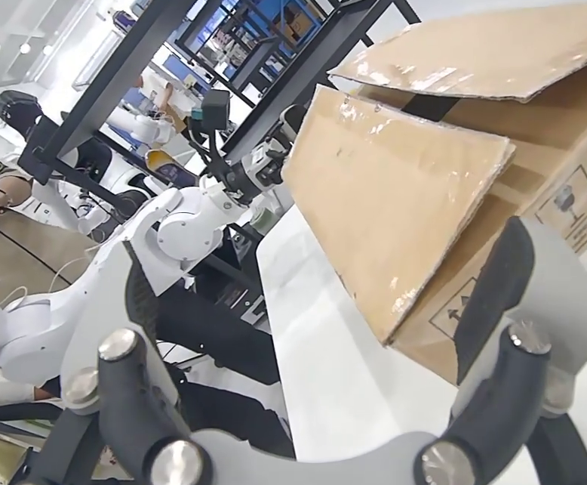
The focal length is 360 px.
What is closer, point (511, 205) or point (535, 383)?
point (535, 383)

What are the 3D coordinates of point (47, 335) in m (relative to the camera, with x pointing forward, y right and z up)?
(0.545, -0.341, -0.130)

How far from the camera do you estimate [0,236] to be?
32.76 inches

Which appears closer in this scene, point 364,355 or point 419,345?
point 419,345

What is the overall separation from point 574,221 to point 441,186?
0.07 meters

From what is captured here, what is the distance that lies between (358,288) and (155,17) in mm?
723

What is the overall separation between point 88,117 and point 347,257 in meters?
0.79

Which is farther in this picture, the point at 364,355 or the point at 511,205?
the point at 364,355

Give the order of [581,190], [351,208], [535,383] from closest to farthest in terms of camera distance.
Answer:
[535,383] → [581,190] → [351,208]

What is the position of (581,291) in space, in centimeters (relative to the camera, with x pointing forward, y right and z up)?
(7.3, 6.1, -1.2)

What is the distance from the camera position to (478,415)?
0.07 meters

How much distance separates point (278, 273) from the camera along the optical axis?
0.66 metres

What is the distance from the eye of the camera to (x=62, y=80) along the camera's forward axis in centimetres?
477.8

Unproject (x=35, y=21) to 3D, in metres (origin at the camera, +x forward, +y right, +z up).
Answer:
(4.355, -3.217, 2.677)

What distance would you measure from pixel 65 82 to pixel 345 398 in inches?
228.41

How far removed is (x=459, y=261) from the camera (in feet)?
0.59

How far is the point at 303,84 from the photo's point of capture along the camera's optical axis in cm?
84.0

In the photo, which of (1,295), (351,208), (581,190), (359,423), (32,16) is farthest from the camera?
(32,16)

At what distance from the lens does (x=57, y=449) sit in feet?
0.26

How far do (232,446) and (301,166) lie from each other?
1.092ft

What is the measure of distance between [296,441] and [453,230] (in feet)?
1.15

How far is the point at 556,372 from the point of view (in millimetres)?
74

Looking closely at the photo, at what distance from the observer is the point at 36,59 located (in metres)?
4.68
